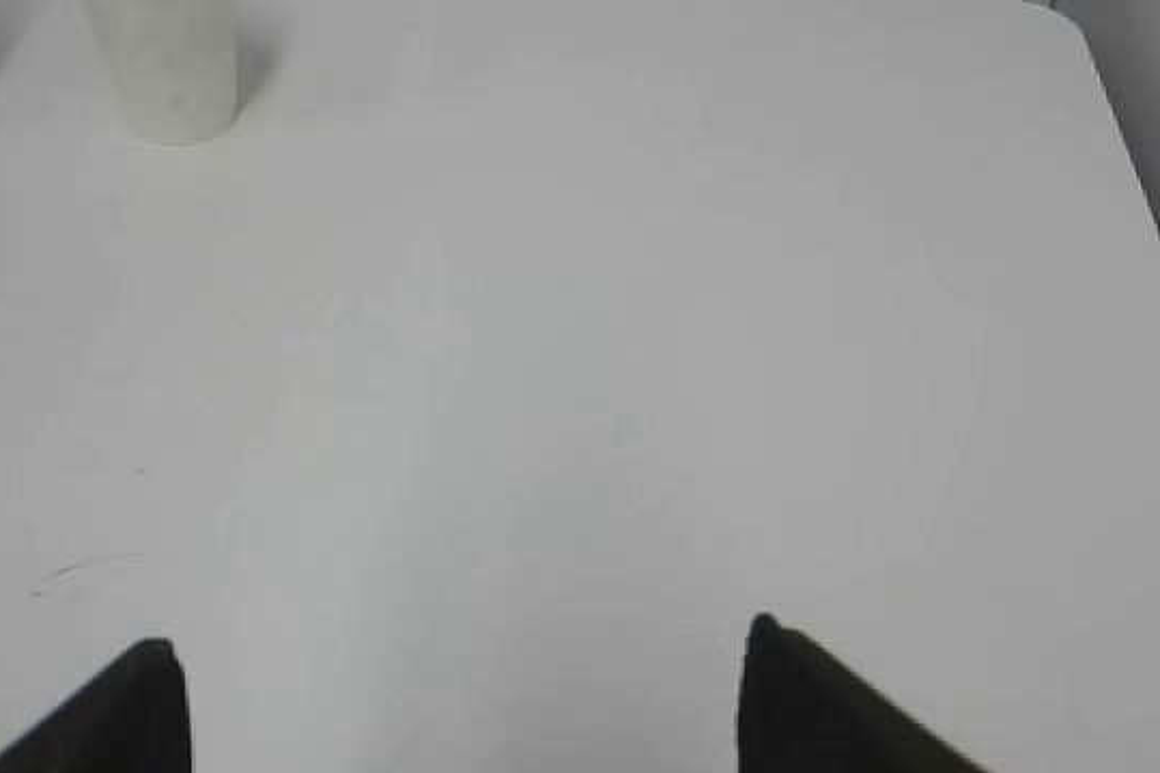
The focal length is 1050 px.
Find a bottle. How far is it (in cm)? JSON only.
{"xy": [166, 48], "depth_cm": 45.3}
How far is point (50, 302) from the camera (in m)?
0.422
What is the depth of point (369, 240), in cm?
46.0
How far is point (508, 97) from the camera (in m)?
0.528
